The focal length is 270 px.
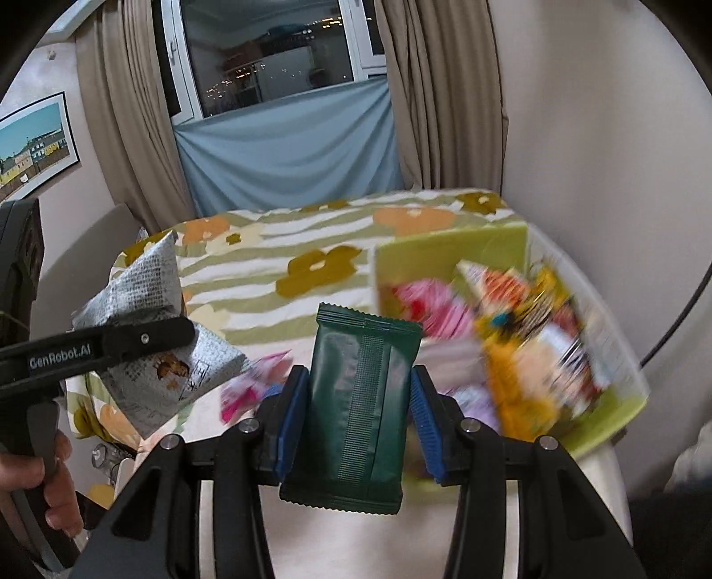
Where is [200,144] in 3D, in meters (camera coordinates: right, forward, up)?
(-0.883, 1.157, 0.900)

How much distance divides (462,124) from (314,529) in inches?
62.05

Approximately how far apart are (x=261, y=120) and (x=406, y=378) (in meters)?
1.526

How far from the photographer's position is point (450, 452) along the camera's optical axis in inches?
2.59

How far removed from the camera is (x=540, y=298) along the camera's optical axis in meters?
0.245

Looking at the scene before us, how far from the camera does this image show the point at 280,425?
0.076 metres

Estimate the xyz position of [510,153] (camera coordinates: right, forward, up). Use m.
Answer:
(0.757, 1.041, 0.745)

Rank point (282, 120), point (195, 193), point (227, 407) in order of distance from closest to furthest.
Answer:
point (227, 407) < point (282, 120) < point (195, 193)

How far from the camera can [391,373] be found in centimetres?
11.6

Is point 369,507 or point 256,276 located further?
point 256,276

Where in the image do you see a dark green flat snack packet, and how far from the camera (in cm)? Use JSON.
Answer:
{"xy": [363, 405], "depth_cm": 10.9}

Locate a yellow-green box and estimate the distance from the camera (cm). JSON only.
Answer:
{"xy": [450, 249], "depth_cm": 36.9}

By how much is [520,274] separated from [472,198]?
86.1 cm

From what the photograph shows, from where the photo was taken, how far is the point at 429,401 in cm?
9.0

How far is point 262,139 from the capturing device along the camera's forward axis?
47.73 inches

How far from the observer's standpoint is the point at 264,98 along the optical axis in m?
1.075

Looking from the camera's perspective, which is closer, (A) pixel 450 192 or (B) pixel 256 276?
(B) pixel 256 276

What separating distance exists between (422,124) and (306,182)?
2.326 ft

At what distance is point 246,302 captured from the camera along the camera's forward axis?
0.804m
